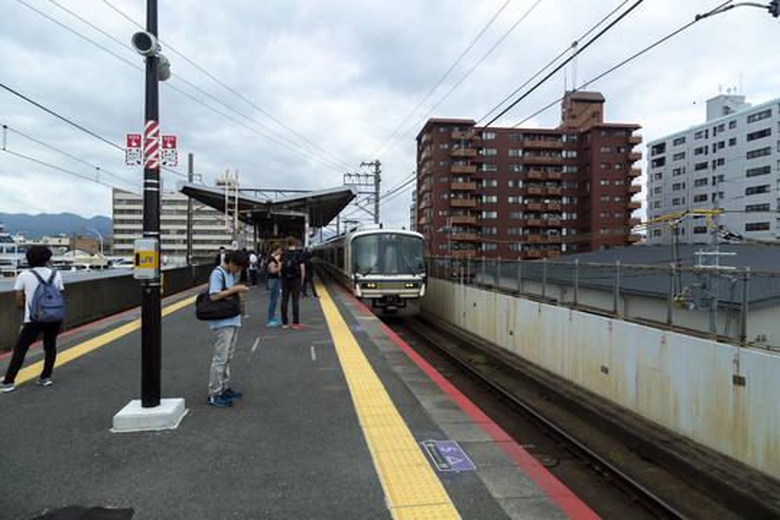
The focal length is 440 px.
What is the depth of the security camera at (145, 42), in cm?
438.3
